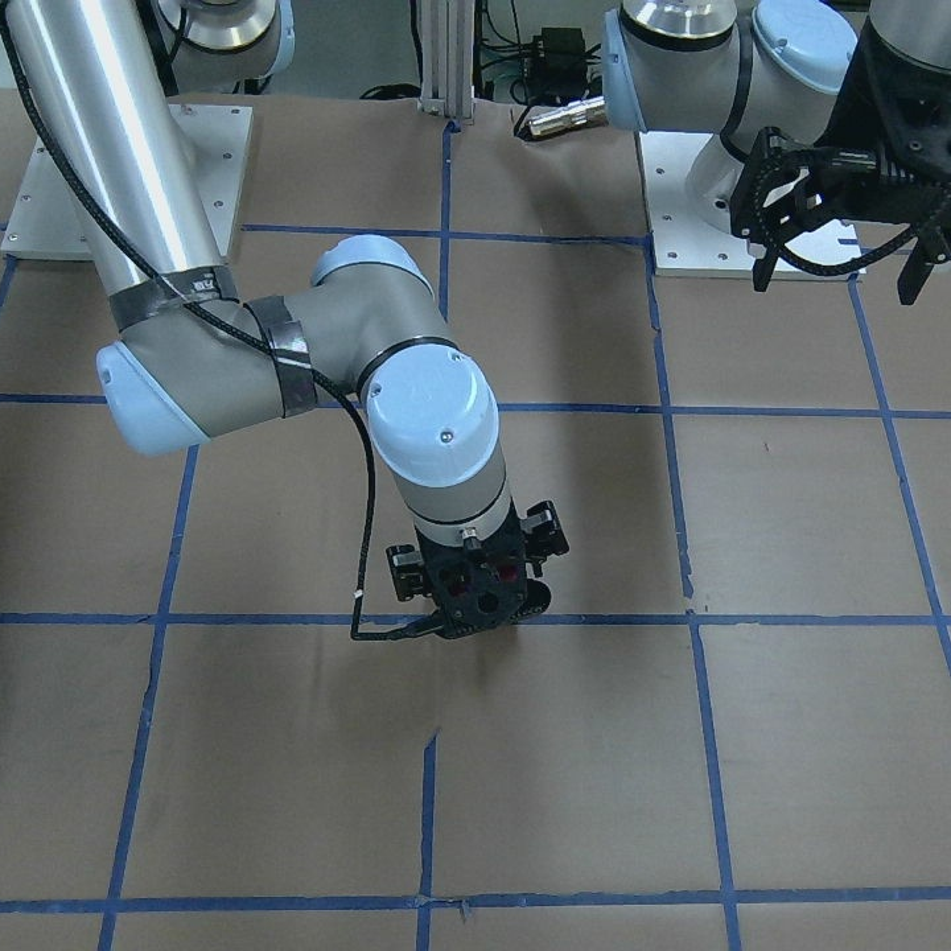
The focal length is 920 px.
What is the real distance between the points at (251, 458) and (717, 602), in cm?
48.3
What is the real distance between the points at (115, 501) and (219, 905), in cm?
39.3
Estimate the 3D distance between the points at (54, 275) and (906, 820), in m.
1.031
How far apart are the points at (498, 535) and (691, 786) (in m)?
0.306
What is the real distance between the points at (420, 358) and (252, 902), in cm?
46.7
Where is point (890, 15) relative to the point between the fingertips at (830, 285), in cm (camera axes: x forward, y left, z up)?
-16.4, 2.9, 8.9
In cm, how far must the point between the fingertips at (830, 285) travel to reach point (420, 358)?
26.4
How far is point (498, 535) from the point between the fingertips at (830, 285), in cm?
27.9
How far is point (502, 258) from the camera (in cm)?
108.2
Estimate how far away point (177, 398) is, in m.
0.569
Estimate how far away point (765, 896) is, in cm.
74.7
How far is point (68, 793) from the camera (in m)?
0.766
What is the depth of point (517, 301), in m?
1.044
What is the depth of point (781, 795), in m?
0.790
